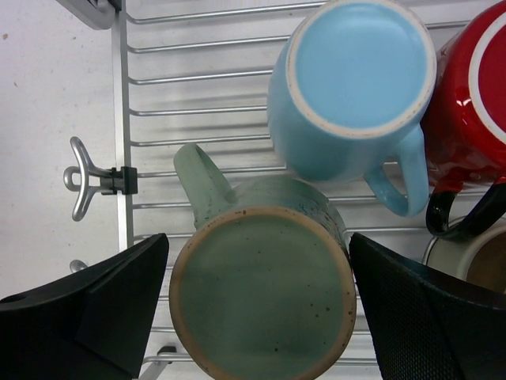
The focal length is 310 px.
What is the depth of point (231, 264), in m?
0.123
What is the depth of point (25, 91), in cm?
29.3
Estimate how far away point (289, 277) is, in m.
0.121
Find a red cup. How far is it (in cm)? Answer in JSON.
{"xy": [464, 119], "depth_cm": 13.4}
